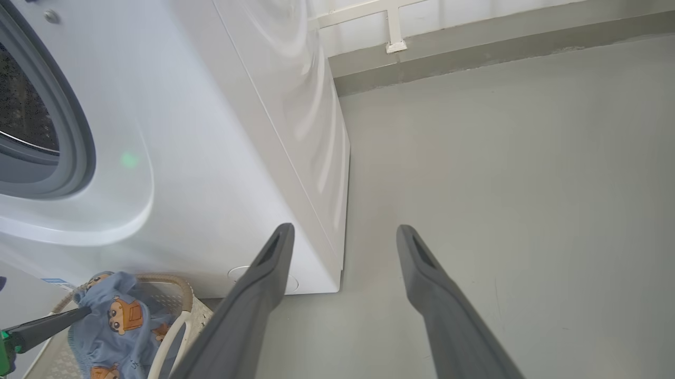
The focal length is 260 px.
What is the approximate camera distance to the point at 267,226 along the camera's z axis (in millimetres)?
284

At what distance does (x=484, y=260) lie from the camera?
0.40 meters

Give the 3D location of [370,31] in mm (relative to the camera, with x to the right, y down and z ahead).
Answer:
(110, -538, 875)

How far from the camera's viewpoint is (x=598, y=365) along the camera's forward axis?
28.0 centimetres

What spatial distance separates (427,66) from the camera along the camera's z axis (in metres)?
0.81

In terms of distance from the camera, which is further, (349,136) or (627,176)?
(349,136)

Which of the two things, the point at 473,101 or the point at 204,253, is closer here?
the point at 204,253

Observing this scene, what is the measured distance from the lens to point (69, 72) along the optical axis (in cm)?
18.7

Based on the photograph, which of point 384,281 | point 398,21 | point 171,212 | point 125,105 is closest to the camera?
point 125,105

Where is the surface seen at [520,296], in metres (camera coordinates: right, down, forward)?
(0.255, 0.151, 0.355)

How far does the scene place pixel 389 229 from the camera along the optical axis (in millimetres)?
491

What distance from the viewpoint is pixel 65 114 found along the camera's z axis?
0.701 feet

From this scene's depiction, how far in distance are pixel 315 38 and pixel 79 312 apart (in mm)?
530

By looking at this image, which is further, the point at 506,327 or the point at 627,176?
the point at 627,176

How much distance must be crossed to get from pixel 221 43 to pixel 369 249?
388 millimetres

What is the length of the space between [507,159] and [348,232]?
35.9 centimetres

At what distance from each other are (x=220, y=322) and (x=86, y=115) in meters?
0.27

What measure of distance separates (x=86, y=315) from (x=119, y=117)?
274 mm

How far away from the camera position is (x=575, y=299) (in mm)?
332

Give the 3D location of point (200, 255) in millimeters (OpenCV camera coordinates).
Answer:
(-185, 90, 342)

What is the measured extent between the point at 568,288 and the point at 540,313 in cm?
5.7

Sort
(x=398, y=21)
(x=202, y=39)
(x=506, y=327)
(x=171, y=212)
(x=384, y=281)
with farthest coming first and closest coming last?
(x=398, y=21)
(x=384, y=281)
(x=506, y=327)
(x=171, y=212)
(x=202, y=39)

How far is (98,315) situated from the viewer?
313 mm
